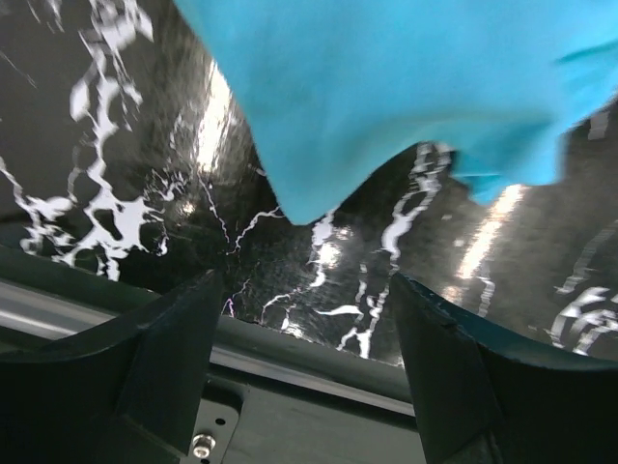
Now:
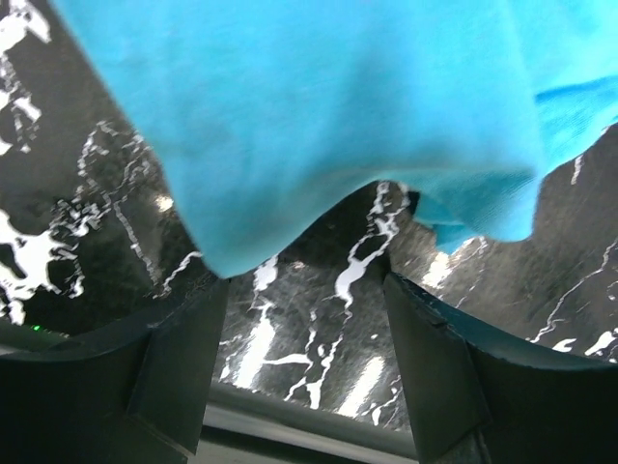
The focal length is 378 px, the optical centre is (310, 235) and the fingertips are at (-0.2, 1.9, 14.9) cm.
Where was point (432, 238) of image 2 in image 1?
[468, 193]
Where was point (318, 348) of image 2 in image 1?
[367, 299]
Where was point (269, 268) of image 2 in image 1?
[326, 224]
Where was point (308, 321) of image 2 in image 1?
[359, 273]
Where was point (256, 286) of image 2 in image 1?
[314, 242]
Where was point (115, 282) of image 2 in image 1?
[193, 242]
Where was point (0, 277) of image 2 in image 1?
[102, 239]
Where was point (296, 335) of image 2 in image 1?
[348, 288]
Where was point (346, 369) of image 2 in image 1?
[393, 320]
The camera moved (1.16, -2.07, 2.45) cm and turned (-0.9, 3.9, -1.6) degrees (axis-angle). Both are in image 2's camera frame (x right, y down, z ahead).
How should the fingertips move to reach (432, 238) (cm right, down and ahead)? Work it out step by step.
Match in image 1: (468, 193)
Lens distortion: small
Without the rotation = (468, 193) rotated by (0.9, -3.9, 1.6) degrees = (440, 192)
Disparity in y = 192 − 238 = -46 px
Pixels from centre = 192 − 235 = -43 px
Depth = (focal length × move down − pixels from centre × move ahead) ÷ disparity = (378 × (-2.07) − (-43) × 2.45) ÷ (-46) = (-782.46 − (-105.35)) ÷ (-46) = -677.11 ÷ (-46) = 14.7 cm
Right of the camera = (x − centre x) × depth ÷ focal length = (432 − 310) × 14.7 ÷ 378 = 4.7 cm
Down from the camera = (y − centre y) × depth ÷ focal length = (238 − 235) × 14.7 ÷ 378 = 0.1 cm
From the fingertips = (right, down, depth) − fingertips = (4.7, 0.1, 14.7) − (-0.2, 1.9, 14.9) = (4.9, -1.8, -0.2) cm
Between the fingers? maybe
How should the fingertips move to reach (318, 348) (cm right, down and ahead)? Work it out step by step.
Match in image 1: (367, 299)
Lens distortion: small
Without the rotation = (367, 299) rotated by (0.9, -3.9, 1.6) degrees = (339, 294)
Disparity in y = 294 − 348 = -54 px
Pixels from centre = 294 − 235 = 59 px
Depth = (focal length × move down − pixels from centre × move ahead) ÷ disparity = (378 × (-2.07) − 59 × 2.45) ÷ (-54) = (-782.46 − 144.55) ÷ (-54) = -927.01 ÷ (-54) = 17.2 cm
Right of the camera = (x − centre x) × depth ÷ focal length = (318 − 310) × 17.2 ÷ 378 = 0.4 cm
Down from the camera = (y − centre y) × depth ÷ focal length = (348 − 235) × 17.2 ÷ 378 = 5.1 cm
From the fingertips = (right, down, depth) − fingertips = (0.4, 5.1, 17.2) − (-0.2, 1.9, 14.9) = (0.6, 3.2, 2.3) cm
Between the fingers? no
